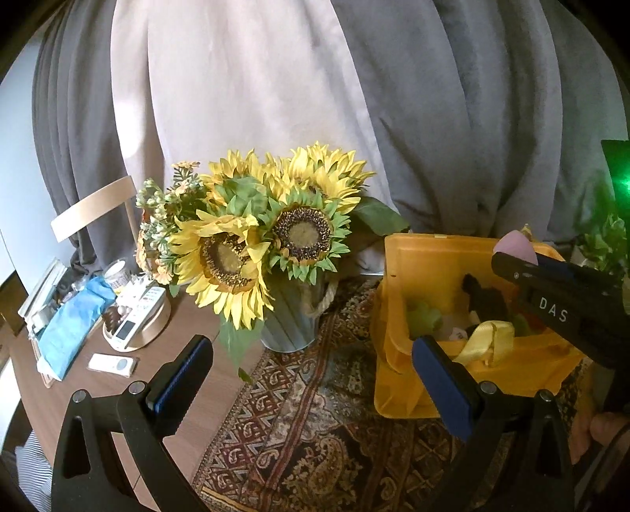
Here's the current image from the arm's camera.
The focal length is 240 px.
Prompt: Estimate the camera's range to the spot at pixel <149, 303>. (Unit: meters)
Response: 0.392 m

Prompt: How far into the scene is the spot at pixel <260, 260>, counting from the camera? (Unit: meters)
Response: 0.159 m

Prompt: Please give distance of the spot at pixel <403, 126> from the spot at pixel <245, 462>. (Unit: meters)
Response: 0.501 m

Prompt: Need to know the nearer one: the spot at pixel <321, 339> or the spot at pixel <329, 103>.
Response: the spot at pixel <329, 103>

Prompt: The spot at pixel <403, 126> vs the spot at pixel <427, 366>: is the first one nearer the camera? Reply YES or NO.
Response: NO

